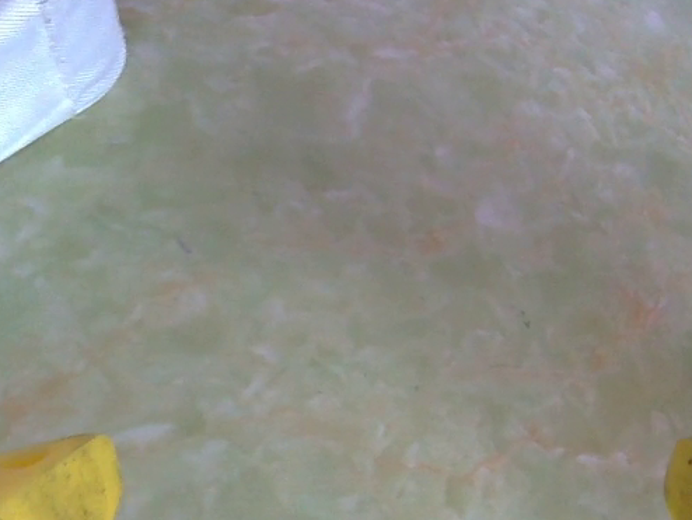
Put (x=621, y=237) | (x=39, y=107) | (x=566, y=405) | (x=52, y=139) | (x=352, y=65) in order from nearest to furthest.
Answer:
1. (x=39, y=107)
2. (x=52, y=139)
3. (x=566, y=405)
4. (x=352, y=65)
5. (x=621, y=237)

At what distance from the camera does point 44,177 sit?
0.861 ft

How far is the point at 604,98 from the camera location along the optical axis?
380mm

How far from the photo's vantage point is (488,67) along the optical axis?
14.03 inches

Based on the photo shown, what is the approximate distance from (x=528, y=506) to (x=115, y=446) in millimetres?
205

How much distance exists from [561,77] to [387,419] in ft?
0.865

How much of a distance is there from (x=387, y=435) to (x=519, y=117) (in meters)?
0.218

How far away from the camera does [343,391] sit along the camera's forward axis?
0.273m

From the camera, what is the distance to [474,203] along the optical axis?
32.4cm

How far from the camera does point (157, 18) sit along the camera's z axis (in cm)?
30.0

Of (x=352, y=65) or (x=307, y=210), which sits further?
(x=352, y=65)

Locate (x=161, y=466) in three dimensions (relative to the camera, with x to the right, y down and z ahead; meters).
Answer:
(-0.079, 0.089, 0.243)

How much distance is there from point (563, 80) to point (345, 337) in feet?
0.795

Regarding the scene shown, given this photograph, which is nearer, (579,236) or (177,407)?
(177,407)

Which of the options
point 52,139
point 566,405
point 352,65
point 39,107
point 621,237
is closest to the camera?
point 39,107

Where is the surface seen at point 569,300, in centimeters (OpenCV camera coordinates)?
(13.6, 2.5, 32.5)

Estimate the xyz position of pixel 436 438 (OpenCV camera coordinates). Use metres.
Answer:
(0.046, 0.091, 0.279)

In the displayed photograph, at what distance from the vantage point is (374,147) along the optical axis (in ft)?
1.036

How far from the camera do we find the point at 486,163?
33.5 cm

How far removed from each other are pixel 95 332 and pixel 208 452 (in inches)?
2.85

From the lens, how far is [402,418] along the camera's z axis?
0.277 metres

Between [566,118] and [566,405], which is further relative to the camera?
[566,118]

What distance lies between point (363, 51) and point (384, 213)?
105mm
